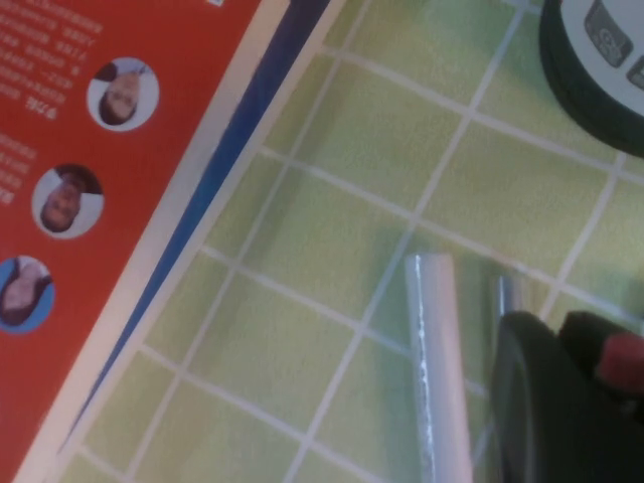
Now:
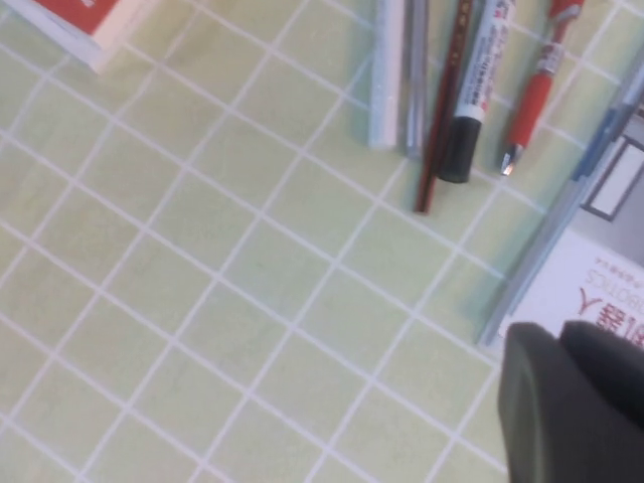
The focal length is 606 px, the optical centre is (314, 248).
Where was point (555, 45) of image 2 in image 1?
out of view
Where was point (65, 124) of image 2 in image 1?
out of view
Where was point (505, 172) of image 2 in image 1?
out of view
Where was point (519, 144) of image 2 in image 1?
out of view
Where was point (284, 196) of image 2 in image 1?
out of view
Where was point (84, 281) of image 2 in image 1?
out of view
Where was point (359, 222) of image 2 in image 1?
out of view
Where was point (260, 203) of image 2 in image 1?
out of view
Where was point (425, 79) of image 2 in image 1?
out of view
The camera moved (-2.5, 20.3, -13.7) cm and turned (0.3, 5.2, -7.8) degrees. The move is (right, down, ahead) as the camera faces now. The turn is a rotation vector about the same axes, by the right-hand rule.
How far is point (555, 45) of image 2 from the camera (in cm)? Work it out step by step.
In image 1: out of view, so can't triangulate
Depth ~ 30.9 cm
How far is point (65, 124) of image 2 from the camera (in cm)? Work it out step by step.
In image 1: out of view, so can't triangulate
Depth ~ 33.2 cm
